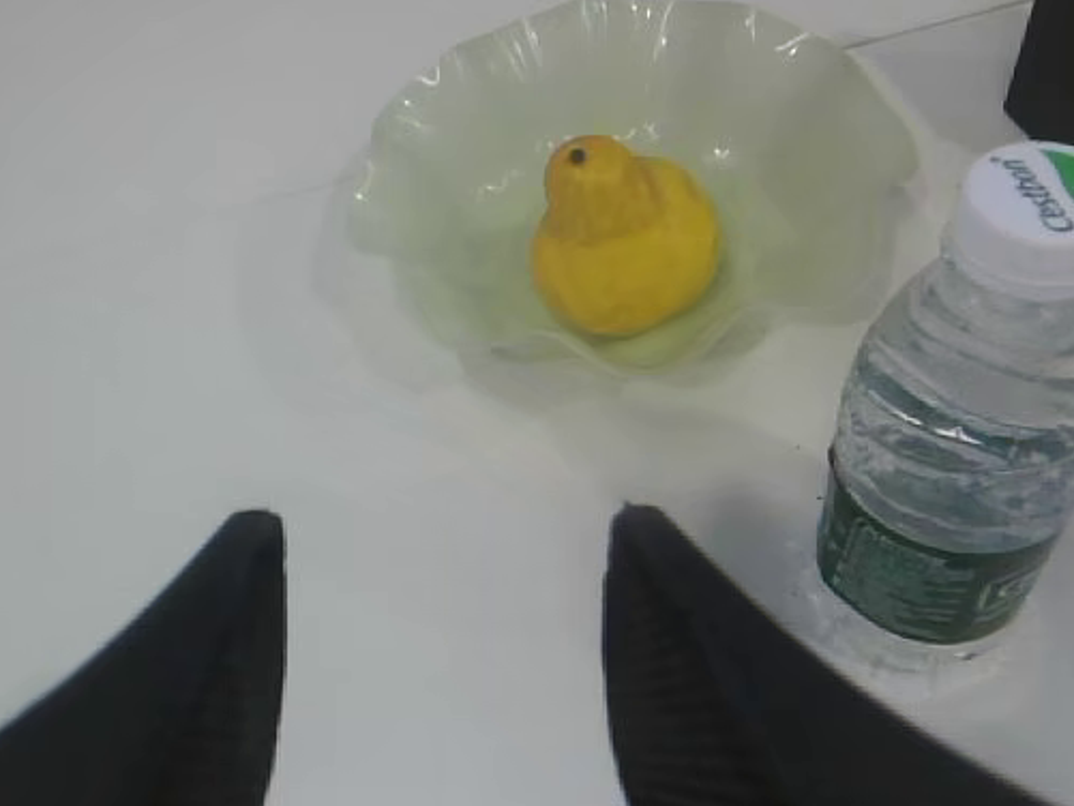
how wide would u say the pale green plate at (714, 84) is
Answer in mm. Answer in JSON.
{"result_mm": 211}
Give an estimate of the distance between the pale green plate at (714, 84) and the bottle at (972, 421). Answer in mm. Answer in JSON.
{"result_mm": 267}
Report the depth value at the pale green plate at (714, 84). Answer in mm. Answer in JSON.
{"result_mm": 481}
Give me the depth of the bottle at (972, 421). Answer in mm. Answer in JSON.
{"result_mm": 246}
